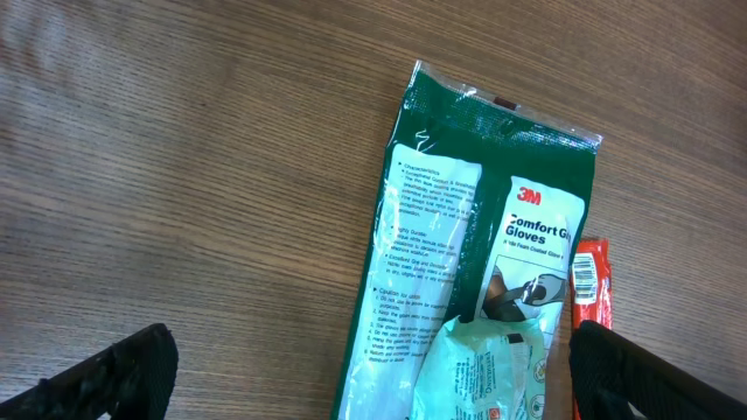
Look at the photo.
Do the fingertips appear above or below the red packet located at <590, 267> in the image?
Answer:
below
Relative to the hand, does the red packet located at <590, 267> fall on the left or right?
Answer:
right
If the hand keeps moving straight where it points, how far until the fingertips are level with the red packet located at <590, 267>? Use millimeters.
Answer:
135
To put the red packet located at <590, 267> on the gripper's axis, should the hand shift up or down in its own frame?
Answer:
down
